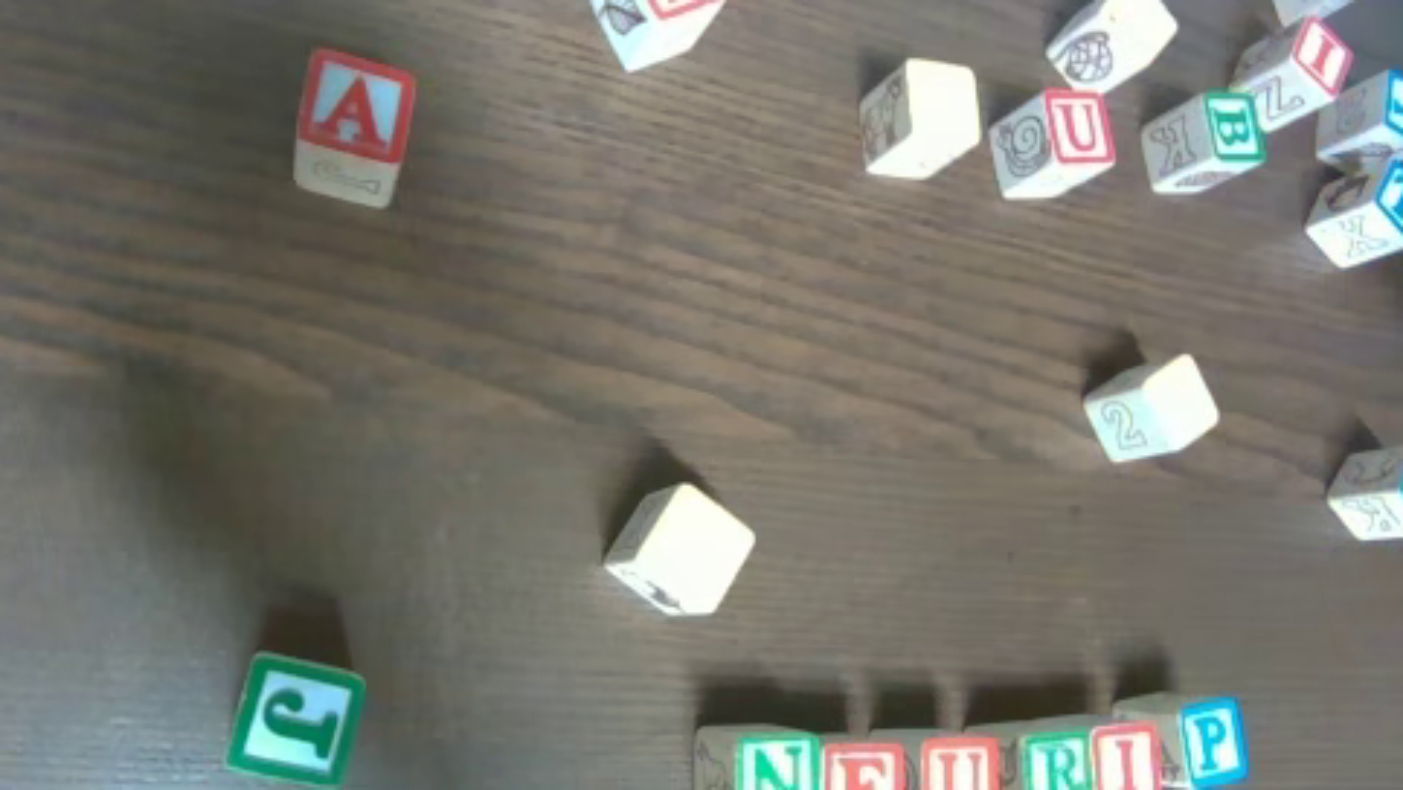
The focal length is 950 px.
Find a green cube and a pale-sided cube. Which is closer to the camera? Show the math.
Green cube: pixel (300, 704), depth ≈ 24.8 cm
Pale-sided cube: pixel (919, 111), depth ≈ 33.4 cm
Comparison: 24.8 < 33.4
Answer: green cube
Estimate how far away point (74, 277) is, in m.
0.270
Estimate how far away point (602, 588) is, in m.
0.310
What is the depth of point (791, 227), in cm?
34.8
